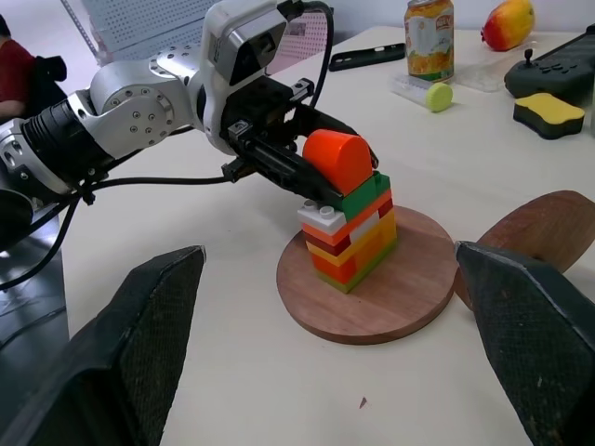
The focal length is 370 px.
### Judging by depth only, is the surface at (14,145) nearer to the viewer than the surface at (253,234)?
yes

### Measure how far the surface at (200,115) and the surface at (412,379) are from each other. Round it. Say it as you would aloud.
twenty-four centimetres

### How far into the scene is the surface at (417,70), counting from the camera? Round it. Say it as you would aloud.
fifty-three centimetres

### Say the depth of the surface at (200,115). Round it. Say it as you would aloud.
twenty-eight centimetres

### Looking at this photo, what's the depth of the surface at (412,379)? Round it. Say it as you would aloud.
twenty-two centimetres

